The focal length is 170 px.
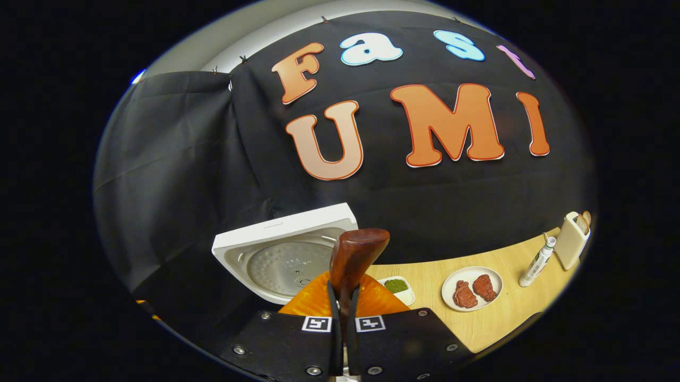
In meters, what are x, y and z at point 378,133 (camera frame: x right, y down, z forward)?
(0.126, -0.233, 0.531)

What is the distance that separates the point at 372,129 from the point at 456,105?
32.4 cm

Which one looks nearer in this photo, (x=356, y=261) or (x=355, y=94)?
(x=356, y=261)

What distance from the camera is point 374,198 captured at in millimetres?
630

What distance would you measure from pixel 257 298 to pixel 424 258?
0.825 meters

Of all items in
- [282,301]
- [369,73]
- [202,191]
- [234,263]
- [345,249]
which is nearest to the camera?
[345,249]

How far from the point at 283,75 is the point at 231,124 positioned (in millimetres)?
391

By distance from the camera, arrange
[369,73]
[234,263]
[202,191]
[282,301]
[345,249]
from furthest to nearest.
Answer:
[202,191] → [369,73] → [282,301] → [234,263] → [345,249]

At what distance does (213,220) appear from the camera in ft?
1.781

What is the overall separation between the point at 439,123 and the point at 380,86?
0.807 ft

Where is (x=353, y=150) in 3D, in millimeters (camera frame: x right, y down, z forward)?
(43, -175, 590)

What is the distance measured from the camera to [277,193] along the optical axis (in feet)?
2.651

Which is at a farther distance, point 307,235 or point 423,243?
point 423,243

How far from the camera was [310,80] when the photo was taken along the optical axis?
528 millimetres

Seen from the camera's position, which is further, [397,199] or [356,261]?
[397,199]

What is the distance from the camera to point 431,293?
0.384 meters

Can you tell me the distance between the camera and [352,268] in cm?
8.4

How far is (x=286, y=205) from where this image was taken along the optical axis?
0.824 meters

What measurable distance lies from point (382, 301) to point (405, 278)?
0.535 metres

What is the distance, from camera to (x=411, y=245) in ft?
2.106

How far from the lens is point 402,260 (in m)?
0.685

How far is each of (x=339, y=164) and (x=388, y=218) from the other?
302mm

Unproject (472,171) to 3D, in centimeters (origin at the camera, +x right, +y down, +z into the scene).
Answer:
(45.3, -9.0, 45.0)
